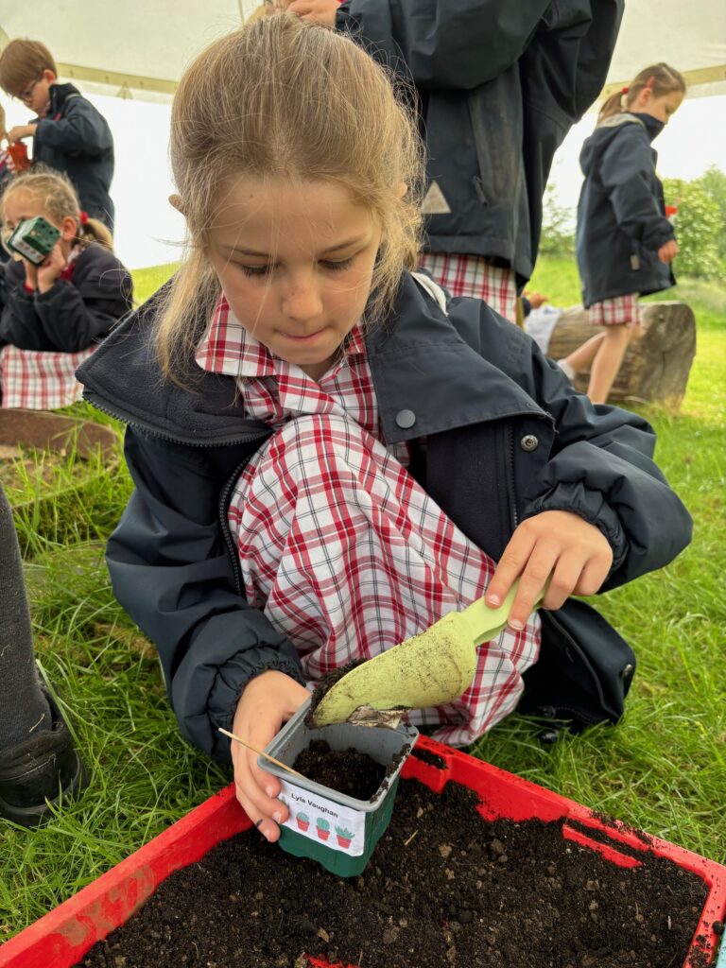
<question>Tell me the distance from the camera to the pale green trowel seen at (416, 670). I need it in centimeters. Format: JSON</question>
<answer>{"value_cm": 78.5}</answer>
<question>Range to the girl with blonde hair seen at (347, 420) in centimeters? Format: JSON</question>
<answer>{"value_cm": 99.0}</answer>
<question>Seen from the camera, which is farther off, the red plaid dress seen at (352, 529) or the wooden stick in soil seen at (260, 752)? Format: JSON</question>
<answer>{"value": "red plaid dress"}</answer>
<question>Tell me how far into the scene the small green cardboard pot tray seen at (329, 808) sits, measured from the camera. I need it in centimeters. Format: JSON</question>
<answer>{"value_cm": 79.5}</answer>
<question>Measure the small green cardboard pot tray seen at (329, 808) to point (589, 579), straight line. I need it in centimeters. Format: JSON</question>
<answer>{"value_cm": 25.5}</answer>
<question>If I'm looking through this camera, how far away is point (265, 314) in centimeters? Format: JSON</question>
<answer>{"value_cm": 88.2}</answer>
